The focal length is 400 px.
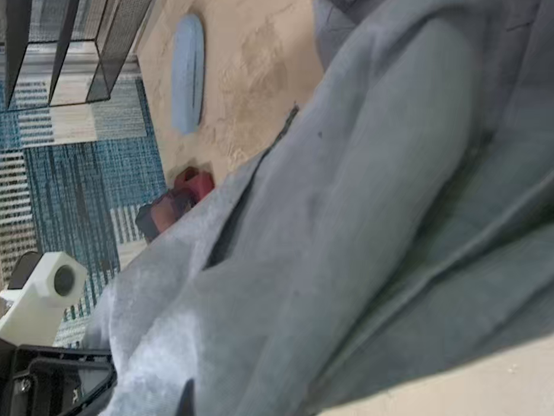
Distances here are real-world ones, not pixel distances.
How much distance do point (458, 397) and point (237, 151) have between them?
33.1 centimetres

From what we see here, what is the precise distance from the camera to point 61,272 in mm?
284

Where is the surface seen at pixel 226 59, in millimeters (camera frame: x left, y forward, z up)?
(69, 508, 182)

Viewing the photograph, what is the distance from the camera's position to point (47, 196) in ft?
2.341

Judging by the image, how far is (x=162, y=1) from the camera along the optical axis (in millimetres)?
640

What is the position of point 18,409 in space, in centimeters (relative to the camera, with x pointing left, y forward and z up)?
(14.5, 21.1, -10.6)

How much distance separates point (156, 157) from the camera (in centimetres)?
85.4

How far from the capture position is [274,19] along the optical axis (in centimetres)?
41.9

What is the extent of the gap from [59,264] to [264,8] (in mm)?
322

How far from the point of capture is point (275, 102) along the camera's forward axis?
44.1 centimetres

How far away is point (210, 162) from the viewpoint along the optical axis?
0.591 m

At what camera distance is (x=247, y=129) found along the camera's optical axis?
49.4 cm

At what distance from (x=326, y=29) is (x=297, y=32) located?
0.075 m

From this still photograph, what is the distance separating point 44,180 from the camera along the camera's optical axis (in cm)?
71.7

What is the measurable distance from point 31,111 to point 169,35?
0.339 metres

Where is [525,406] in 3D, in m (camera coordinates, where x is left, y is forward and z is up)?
(-0.153, 0.294, -0.116)
